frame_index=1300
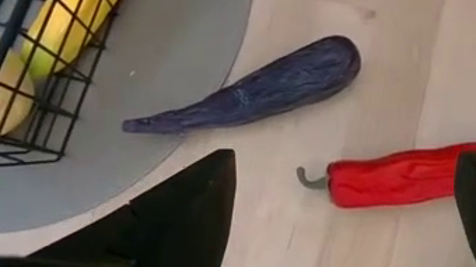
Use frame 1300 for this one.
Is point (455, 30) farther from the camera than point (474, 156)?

yes

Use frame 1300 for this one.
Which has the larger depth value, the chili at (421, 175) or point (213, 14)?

point (213, 14)

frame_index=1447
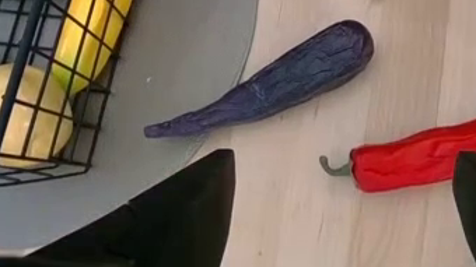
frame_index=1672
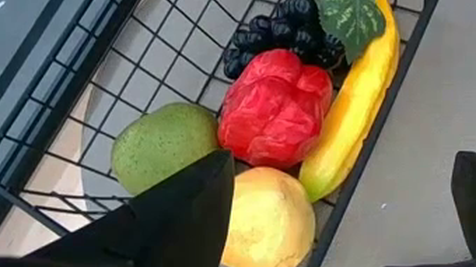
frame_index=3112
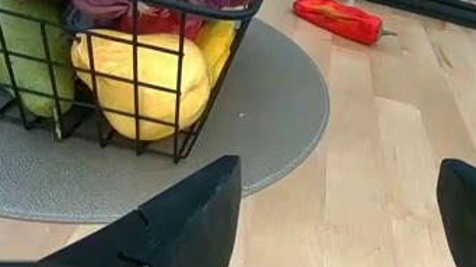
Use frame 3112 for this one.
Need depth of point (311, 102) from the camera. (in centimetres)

43.3

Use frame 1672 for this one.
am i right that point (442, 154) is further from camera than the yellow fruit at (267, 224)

yes

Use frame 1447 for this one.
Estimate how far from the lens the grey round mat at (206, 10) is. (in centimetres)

36.1

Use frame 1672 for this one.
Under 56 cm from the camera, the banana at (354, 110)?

yes

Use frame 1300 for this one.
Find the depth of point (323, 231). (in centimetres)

30.5

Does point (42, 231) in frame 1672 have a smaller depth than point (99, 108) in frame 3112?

no

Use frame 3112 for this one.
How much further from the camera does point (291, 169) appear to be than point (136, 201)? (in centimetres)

5.0

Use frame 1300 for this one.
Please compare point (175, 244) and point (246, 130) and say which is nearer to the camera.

point (175, 244)

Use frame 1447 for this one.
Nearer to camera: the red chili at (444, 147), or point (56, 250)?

point (56, 250)

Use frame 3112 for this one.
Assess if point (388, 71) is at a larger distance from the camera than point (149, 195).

yes

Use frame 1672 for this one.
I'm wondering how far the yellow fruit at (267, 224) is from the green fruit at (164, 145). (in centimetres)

9.8

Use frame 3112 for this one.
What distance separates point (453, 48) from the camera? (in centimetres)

61.0

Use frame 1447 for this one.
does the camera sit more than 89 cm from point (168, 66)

no

